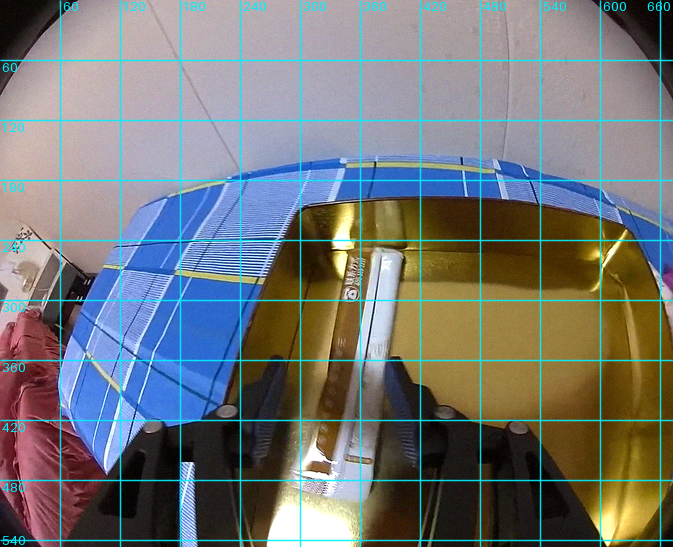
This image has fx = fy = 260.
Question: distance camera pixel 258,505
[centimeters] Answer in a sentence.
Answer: Relative to the camera, pixel 258,505 sits at a depth of 12 centimetres.

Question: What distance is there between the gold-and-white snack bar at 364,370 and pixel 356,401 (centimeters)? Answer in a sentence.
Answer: The vector from the gold-and-white snack bar at 364,370 to pixel 356,401 has a length of 2 centimetres.

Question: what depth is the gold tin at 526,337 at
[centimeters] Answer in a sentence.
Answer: Seen from the camera, the gold tin at 526,337 lies at a depth of 14 centimetres.

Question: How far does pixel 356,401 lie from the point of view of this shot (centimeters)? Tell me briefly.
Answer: The camera is separated from pixel 356,401 by 14 centimetres.

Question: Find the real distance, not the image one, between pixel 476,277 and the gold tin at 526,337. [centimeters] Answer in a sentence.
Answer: Measured point to point, pixel 476,277 and the gold tin at 526,337 are 6 centimetres apart.

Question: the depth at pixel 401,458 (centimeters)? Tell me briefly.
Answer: The camera sees pixel 401,458 at a depth of 12 centimetres.

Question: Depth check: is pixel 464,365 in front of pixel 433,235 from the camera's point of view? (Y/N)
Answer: Y

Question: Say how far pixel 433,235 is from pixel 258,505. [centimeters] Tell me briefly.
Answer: The estimated distance from pixel 258,505 to pixel 433,235 is 22 centimetres.

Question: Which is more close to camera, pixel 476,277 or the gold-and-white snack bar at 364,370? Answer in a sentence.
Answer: From the camera's viewpoint, the closer of pixel 476,277 and the gold-and-white snack bar at 364,370 is the gold-and-white snack bar at 364,370.

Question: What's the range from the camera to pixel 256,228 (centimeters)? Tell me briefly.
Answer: From the lens, pixel 256,228 is about 26 centimetres away.

